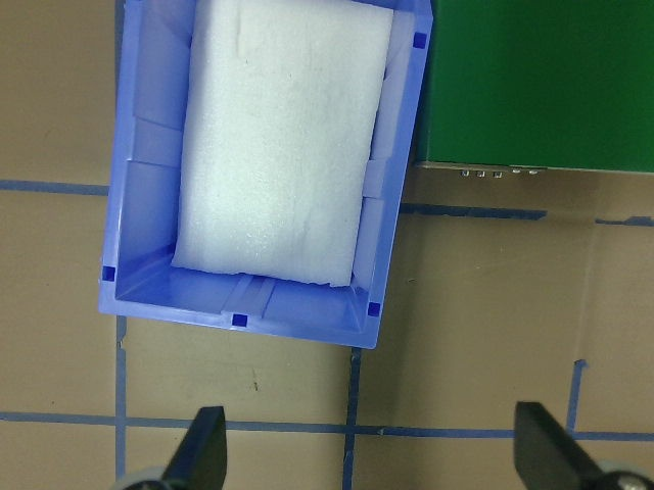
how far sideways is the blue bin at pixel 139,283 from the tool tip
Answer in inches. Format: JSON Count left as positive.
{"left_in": 6.4}
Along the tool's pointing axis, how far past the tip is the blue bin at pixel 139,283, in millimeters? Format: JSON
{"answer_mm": 211}
